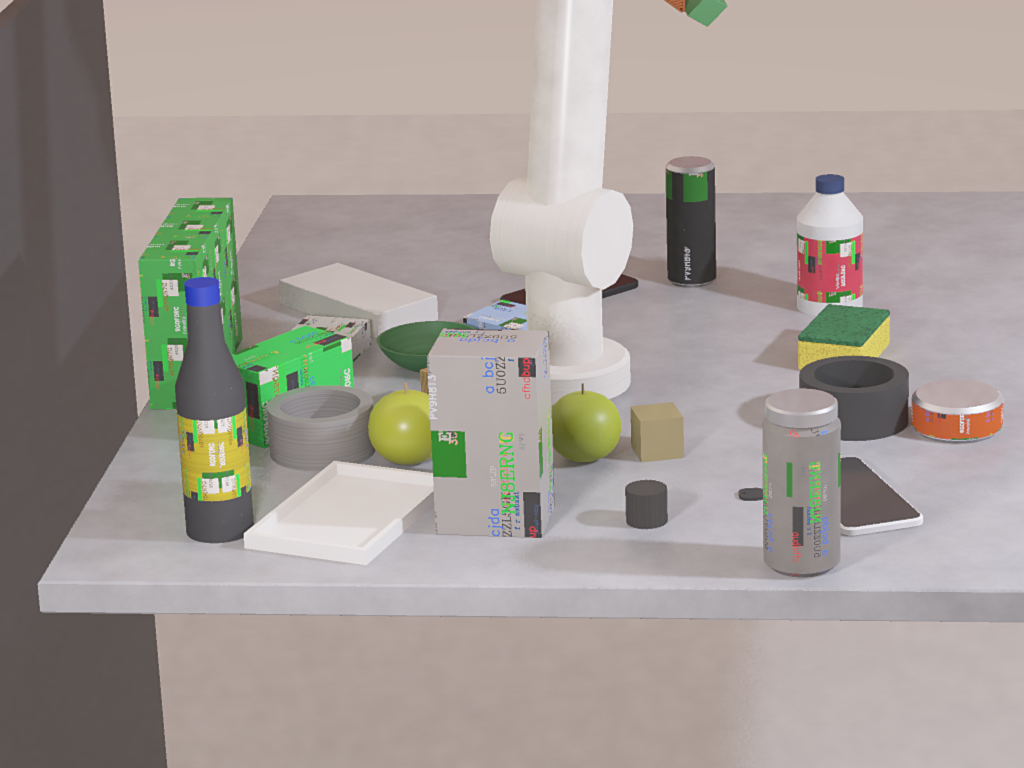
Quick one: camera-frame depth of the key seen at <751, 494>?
Approx. 2.72m
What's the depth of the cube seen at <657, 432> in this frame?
Approx. 2.81m
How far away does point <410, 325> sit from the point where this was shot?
Approx. 3.12m
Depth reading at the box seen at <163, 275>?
Approx. 2.94m
